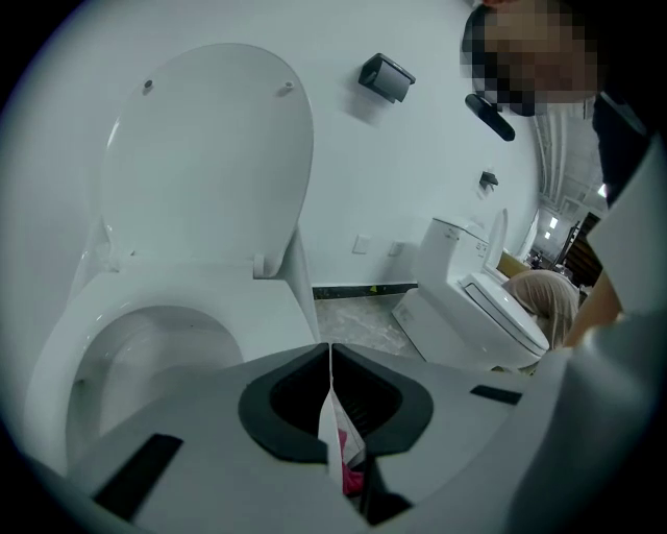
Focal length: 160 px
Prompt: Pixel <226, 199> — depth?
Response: Close to 21.1 centimeters.

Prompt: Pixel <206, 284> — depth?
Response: Close to 19.6 centimeters.

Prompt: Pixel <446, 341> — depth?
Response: Close to 59.0 centimeters.

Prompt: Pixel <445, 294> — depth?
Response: Close to 58.6 centimeters.

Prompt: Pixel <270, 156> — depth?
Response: Close to 20.6 centimeters.

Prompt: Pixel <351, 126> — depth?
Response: Close to 46.3 centimeters.

